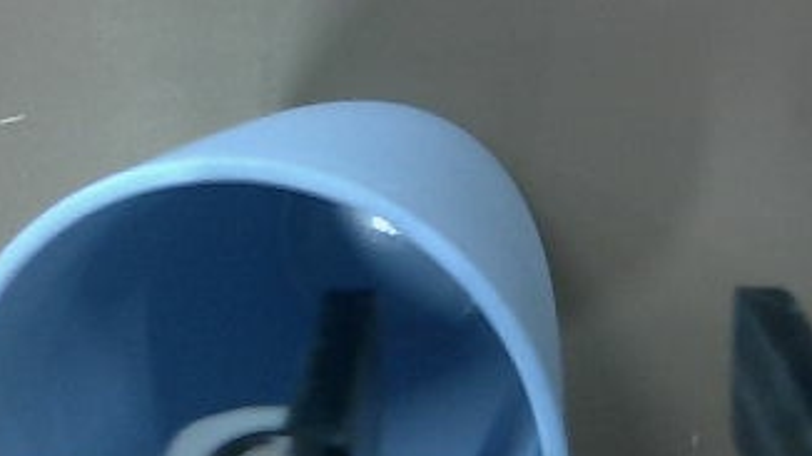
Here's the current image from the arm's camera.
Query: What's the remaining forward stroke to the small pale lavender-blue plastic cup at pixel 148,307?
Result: 3.4 cm
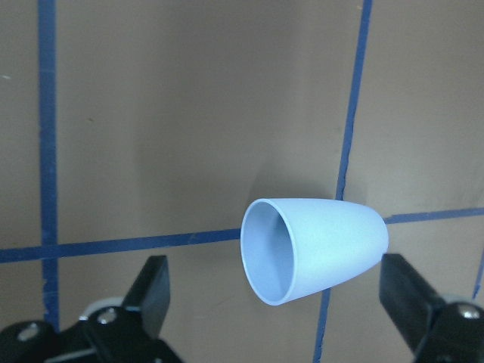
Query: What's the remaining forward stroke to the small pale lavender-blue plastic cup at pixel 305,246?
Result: 7.4 cm
